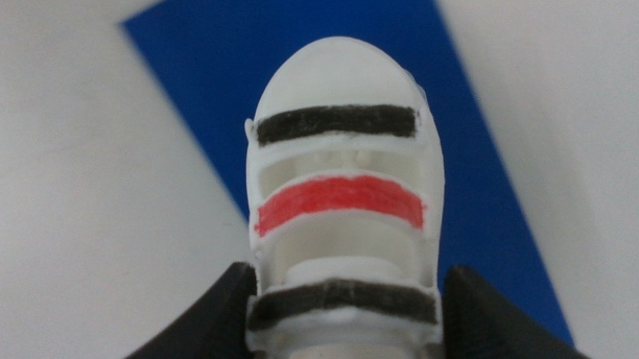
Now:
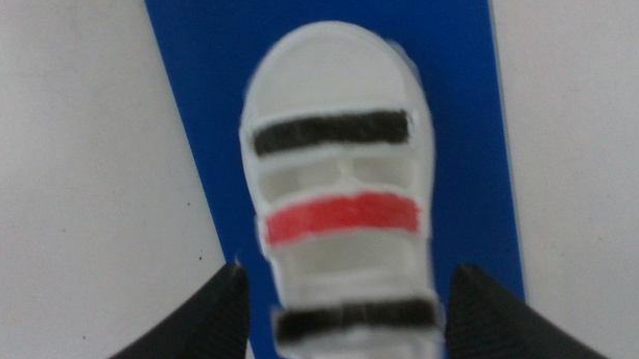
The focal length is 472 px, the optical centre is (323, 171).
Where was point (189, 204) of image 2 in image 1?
[230, 222]
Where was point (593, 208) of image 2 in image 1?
[576, 144]
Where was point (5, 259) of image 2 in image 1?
[78, 309]
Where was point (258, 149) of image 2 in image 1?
moved
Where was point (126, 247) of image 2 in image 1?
[184, 273]
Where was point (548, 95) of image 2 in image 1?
[517, 58]
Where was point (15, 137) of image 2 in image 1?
[64, 201]
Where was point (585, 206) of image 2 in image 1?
[569, 144]
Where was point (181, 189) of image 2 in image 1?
[220, 211]
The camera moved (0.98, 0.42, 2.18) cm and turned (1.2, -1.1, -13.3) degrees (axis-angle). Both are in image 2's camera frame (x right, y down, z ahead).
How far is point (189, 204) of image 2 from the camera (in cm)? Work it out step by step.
In image 1: (230, 222)
Lens distortion: small
Without the rotation = (230, 222) rotated by (-1.2, 1.1, 13.3) degrees = (229, 210)
Disparity in x = 229 - 189 = 40 px
Pixels from centre = 229 - 323 = -94 px
Depth = (focal length · move right - pixels from centre · move ahead) / disparity = (472 · 0.98 - (-94) · 2.18) / 40 = (462.56 - (-204.92)) / 40 = 667.48 / 40 = 16.7 cm
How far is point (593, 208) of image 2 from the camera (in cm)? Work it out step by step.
In image 1: (576, 144)
Lens distortion: small
Without the rotation = (576, 144) rotated by (-1.2, 1.1, 13.3) degrees = (586, 214)
Disparity in x = 586 - 593 = -7 px, too small to triangulate
Estimated depth ≈ 16.2 cm
